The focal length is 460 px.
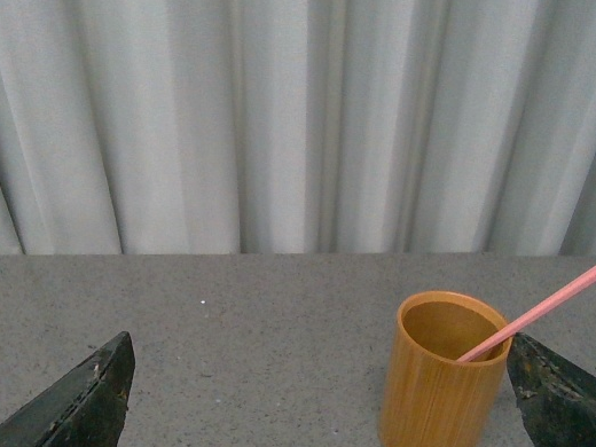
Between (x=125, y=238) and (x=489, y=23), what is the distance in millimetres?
557

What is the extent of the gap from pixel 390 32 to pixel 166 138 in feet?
0.969

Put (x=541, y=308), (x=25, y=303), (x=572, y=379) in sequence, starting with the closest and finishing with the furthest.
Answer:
(x=572, y=379), (x=541, y=308), (x=25, y=303)

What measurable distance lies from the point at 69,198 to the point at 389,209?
437mm

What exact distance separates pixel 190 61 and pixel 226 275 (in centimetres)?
27.1

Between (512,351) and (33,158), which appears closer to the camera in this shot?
(512,351)

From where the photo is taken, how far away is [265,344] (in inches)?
19.44

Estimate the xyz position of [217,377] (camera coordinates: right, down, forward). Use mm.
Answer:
(-81, 155, 448)

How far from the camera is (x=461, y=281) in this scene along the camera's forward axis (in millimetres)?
614

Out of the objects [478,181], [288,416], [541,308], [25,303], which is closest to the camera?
[541,308]

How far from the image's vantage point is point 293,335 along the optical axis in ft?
1.669

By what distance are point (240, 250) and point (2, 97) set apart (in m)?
0.367

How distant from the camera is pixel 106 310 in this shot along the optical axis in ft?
1.756

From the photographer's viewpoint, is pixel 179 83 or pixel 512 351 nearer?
pixel 512 351

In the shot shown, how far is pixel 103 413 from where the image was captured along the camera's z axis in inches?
3.21

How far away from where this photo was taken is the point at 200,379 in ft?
1.461

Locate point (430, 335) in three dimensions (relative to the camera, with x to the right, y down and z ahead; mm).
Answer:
(111, 94, 386)

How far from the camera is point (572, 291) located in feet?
0.977

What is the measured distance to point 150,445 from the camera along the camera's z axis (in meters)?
0.378

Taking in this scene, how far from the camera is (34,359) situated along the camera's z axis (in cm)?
46.1

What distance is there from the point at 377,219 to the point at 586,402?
0.585 metres

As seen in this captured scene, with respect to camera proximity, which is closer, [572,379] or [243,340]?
[572,379]

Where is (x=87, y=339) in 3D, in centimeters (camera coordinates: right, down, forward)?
(-23.4, 12.9, 48.9)
